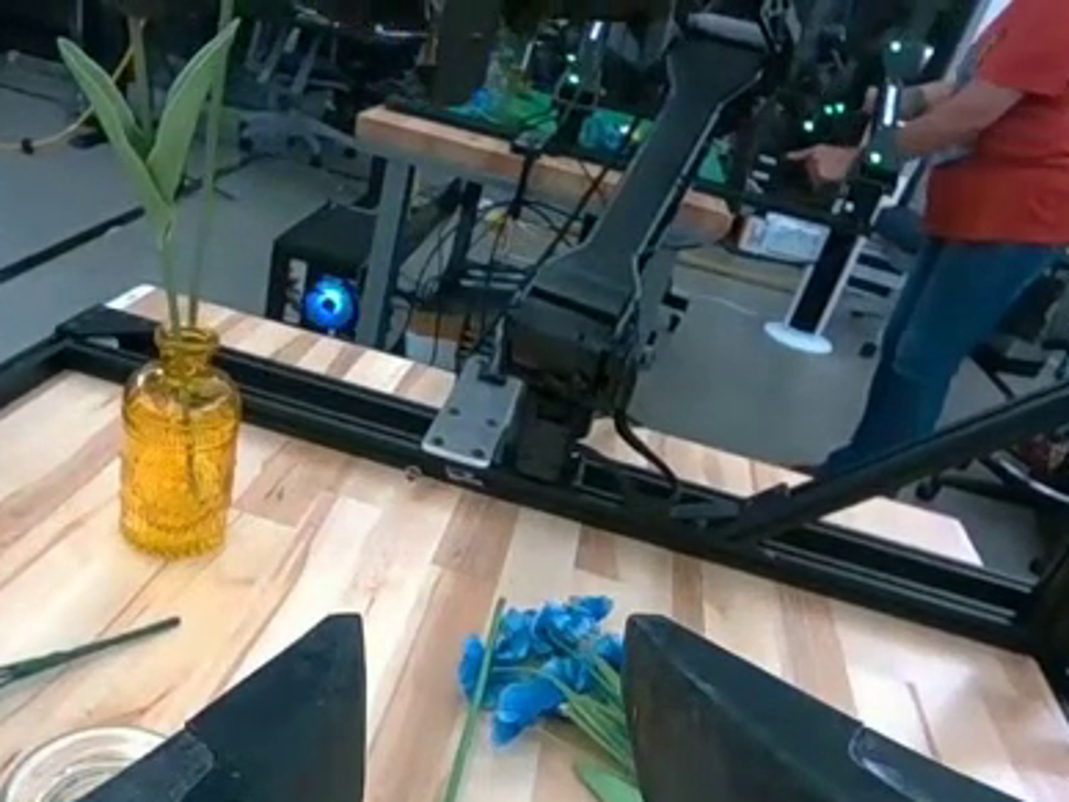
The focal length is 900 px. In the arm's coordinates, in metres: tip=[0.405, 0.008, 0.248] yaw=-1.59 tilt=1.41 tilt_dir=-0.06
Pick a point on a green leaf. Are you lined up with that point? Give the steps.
Green leaf: pixel (194, 81)
Where the gripper would land if lowered straight down: below the image
Gap right in the image ≈ -0.106 m
Gap up in the image ≈ 0.309 m
Image right, in the arm's axes = (cos(yaw), sin(yaw)) = (cos(-1.59), sin(-1.59)) = (-0.019, -1.000)
Image up, in the arm's axes = (-sin(yaw), cos(yaw)) = (1.000, -0.019)
Move = gap right × image right + gap up × image up = -0.106 × (-0.019, -1.000) + 0.309 × (1.000, -0.019) = (0.311, 0.100) m
Goal = tip + move = (0.405, 0.008) + (0.311, 0.100) = (0.716, 0.108) m
Length of the move = √(0.311² + 0.100²) = 0.327 m
Lined up (within 0.02 m)? 0.327 ≥ 0.02, so no
